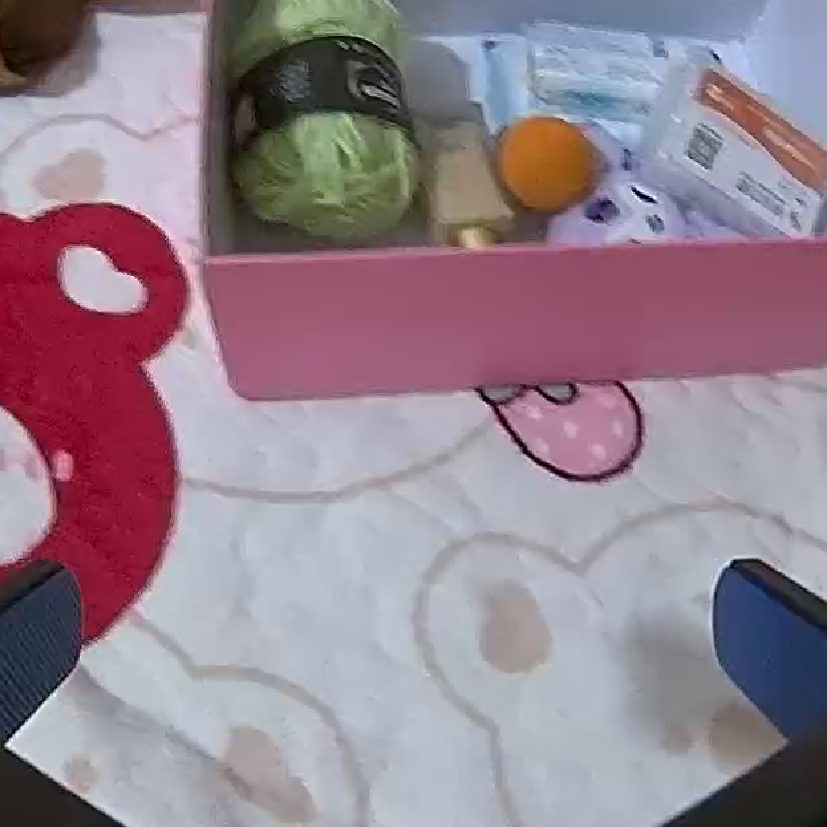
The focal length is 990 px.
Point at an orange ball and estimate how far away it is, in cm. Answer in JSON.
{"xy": [551, 161], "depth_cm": 40.7}
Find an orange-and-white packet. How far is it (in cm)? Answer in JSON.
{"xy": [750, 154], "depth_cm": 40.5}
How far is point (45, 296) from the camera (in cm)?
41.2
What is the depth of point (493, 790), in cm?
32.5
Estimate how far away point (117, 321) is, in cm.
41.1
